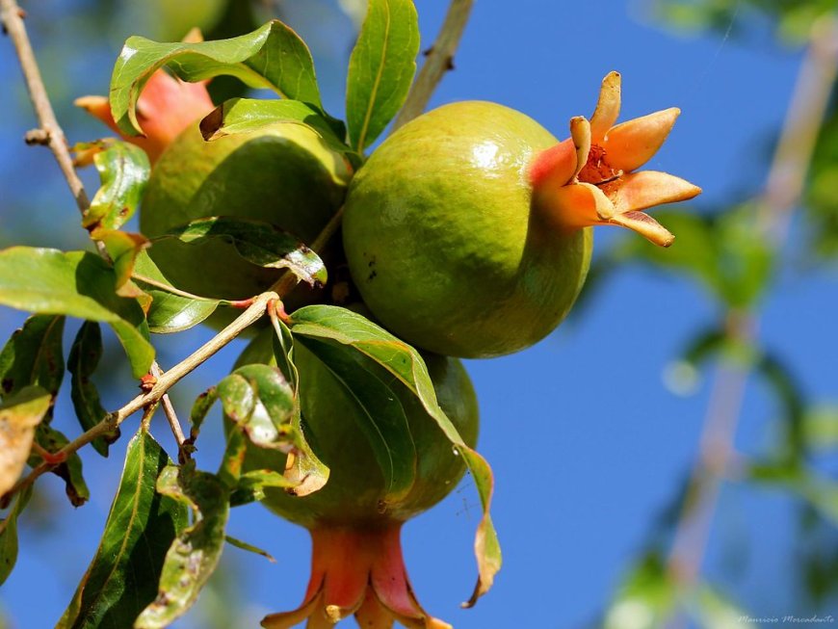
Euclidean distance the leaf with brown spot at [86, 385] to the spot at [622, 215]	15.2 cm.
the leaf with brown spot at [86, 385] z distance from camera	44.2 cm.
distance between the green pomegranate fruit at [496, 220] and the green leaf at [426, 395]	6.0 cm.
